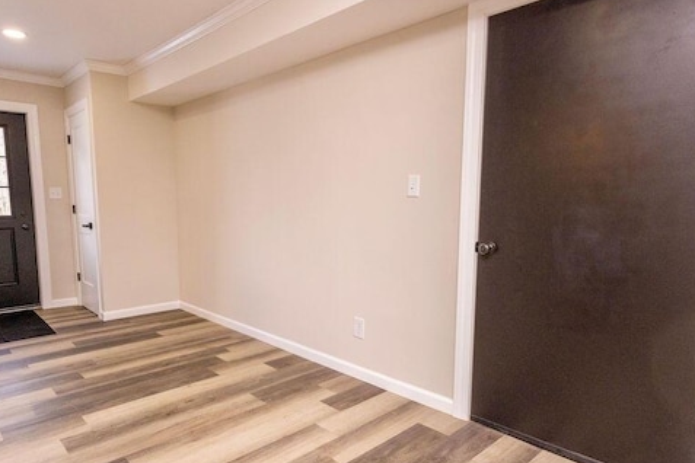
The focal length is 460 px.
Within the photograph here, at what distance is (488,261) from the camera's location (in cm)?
224

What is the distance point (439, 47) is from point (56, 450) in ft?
8.54

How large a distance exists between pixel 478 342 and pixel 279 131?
1939 mm

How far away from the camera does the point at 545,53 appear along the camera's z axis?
6.64 feet

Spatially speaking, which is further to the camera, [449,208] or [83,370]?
[83,370]

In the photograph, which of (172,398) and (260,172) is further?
(260,172)

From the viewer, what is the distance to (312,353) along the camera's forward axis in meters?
3.14

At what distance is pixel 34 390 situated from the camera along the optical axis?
8.07 feet

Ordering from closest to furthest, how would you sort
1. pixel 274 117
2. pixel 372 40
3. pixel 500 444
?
pixel 500 444, pixel 372 40, pixel 274 117

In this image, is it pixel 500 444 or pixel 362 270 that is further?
pixel 362 270

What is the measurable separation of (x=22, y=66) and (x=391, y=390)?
407cm

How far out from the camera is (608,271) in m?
1.90

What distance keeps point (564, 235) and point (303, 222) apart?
5.43ft

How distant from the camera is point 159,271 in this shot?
4396 mm

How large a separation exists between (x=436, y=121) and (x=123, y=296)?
329 centimetres

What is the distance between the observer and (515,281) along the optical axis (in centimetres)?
216

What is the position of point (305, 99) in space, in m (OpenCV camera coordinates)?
(-0.29, -0.86, 3.05)

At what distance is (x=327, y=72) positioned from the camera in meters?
2.91

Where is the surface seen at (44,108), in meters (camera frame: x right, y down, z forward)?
(-2.91, -1.18, 4.24)

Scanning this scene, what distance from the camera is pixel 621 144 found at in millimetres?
1852

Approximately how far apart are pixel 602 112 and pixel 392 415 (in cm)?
165

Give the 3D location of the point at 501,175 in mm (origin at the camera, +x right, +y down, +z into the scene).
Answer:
(689, -249, 2170)

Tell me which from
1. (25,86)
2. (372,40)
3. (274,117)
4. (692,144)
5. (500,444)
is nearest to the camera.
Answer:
(692,144)
